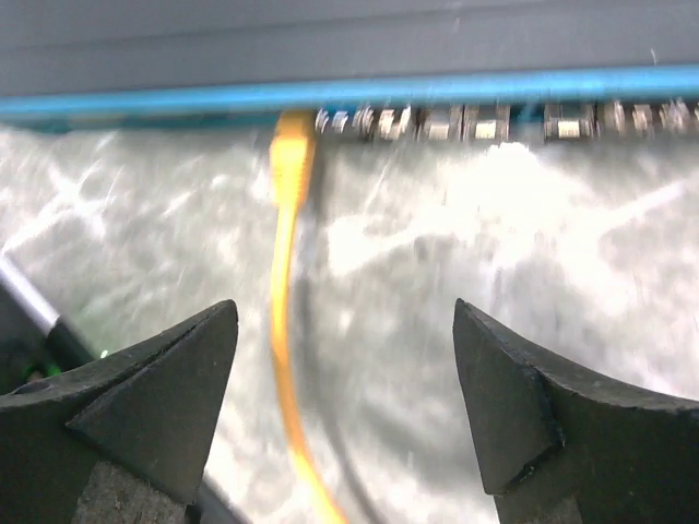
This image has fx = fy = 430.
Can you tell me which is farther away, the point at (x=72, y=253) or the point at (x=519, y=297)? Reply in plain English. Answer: Between the point at (x=72, y=253) and the point at (x=519, y=297), the one lying at greater depth is the point at (x=72, y=253).
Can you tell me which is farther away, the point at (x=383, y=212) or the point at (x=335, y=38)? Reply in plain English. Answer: Between the point at (x=383, y=212) and the point at (x=335, y=38), the one lying at greater depth is the point at (x=383, y=212).
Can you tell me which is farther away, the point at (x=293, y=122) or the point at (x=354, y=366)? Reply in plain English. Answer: Between the point at (x=293, y=122) and the point at (x=354, y=366), the one lying at greater depth is the point at (x=354, y=366).
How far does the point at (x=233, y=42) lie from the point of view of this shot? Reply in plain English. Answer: The distance between the lens and the point at (x=233, y=42) is 0.127 m.
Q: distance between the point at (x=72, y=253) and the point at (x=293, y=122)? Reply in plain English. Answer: The distance of the point at (x=72, y=253) from the point at (x=293, y=122) is about 0.136 m.
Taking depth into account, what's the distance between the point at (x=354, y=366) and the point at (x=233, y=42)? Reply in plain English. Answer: The point at (x=354, y=366) and the point at (x=233, y=42) sit about 0.122 m from each other.
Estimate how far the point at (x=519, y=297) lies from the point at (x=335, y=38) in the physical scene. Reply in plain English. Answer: A string stretched from the point at (x=335, y=38) to the point at (x=519, y=297) would measure 0.104 m.
